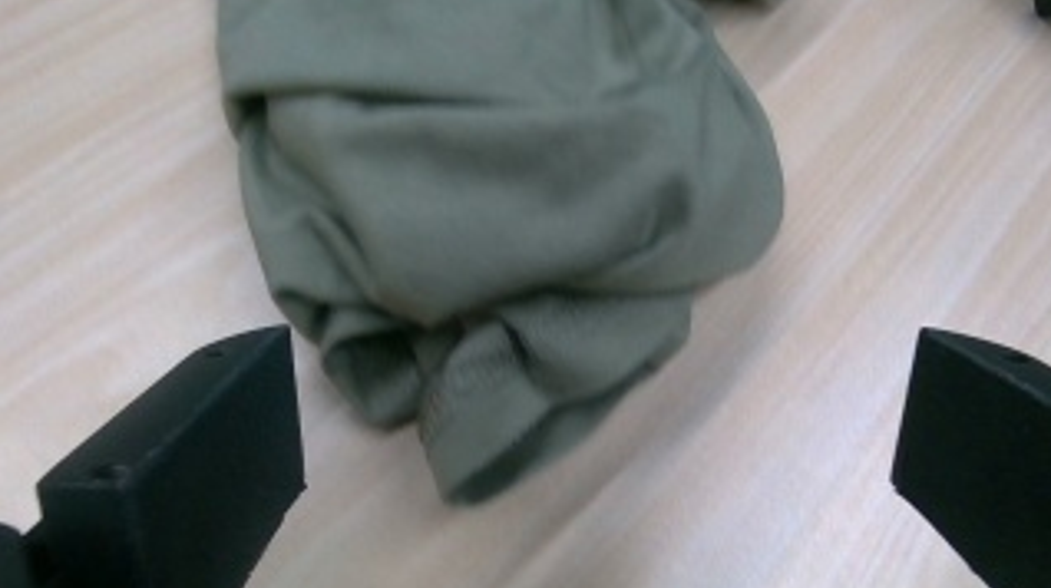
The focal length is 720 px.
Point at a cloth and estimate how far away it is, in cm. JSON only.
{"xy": [507, 160], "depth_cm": 14.4}
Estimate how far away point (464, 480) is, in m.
0.168
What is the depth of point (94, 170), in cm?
19.6
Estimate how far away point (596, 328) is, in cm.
15.8
